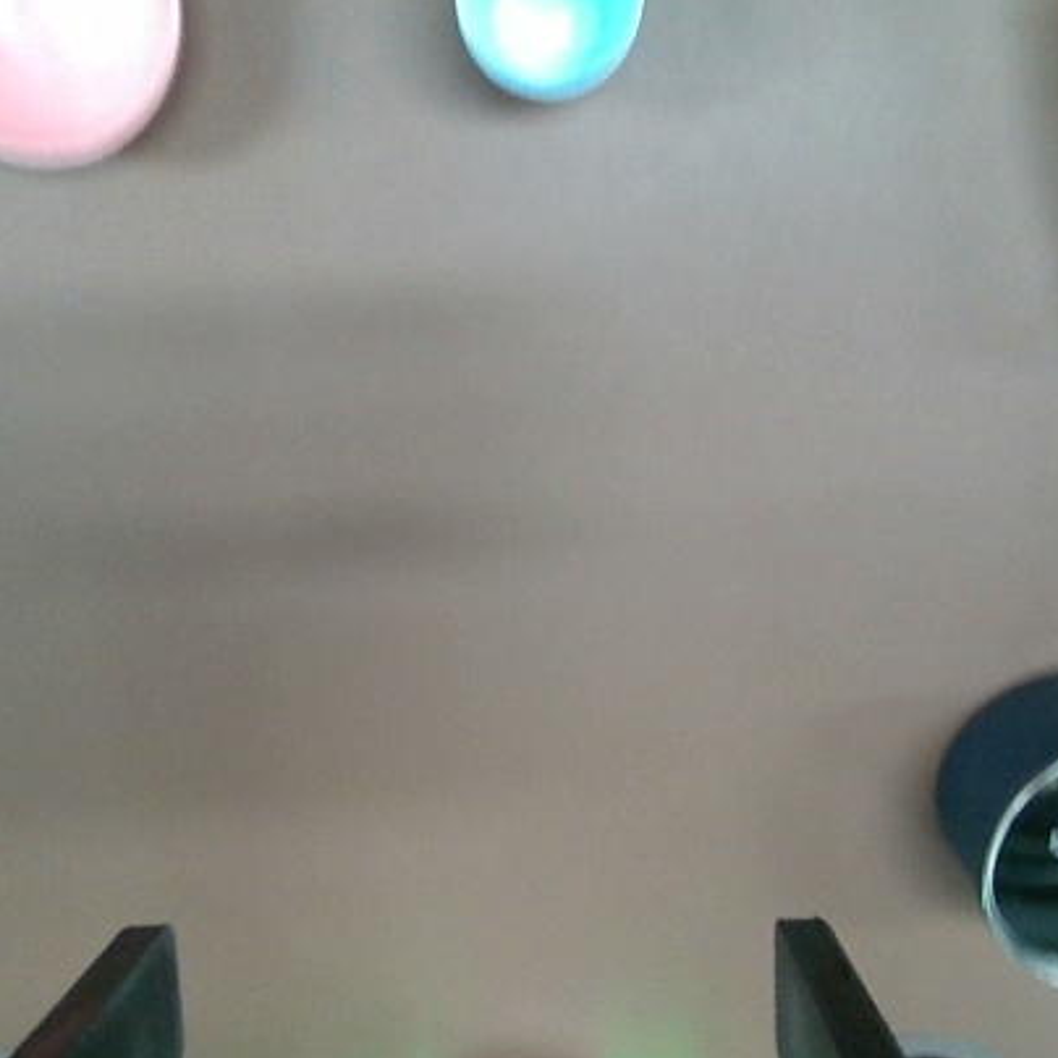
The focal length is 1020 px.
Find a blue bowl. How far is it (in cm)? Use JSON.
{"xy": [551, 3], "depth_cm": 47.4}
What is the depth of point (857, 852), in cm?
65.1
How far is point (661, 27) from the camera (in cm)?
48.5
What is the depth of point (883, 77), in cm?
49.3
